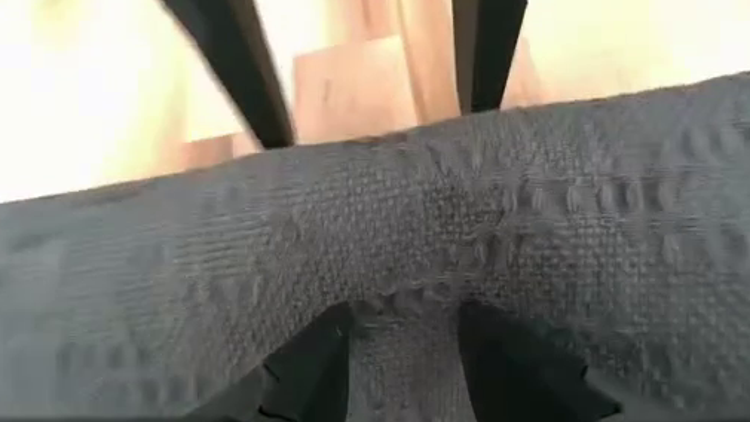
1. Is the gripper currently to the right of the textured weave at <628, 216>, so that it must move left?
Nope
